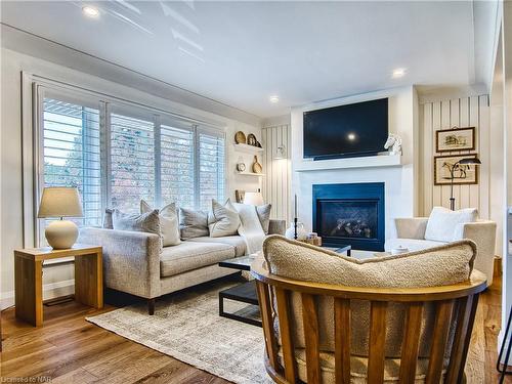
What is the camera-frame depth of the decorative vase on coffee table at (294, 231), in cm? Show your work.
Edges: (284, 233), (307, 233)
Real size across the line of sight ≈ 23.2 cm
Apparent size = 307 - 284 = 23 px
Focal length ≈ 320 px
Distance = focal length * real size / apparent size = 320 * 23.2 / 23 = 322.8 cm
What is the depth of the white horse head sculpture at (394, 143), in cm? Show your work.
Edges: (393, 133), (393, 154)
Real size across the line of sight ≈ 28.6 cm
Apparent size = 154 - 133 = 21 px
Distance = focal length * real size / apparent size = 320 * 28.6 / 21 = 435.8 cm
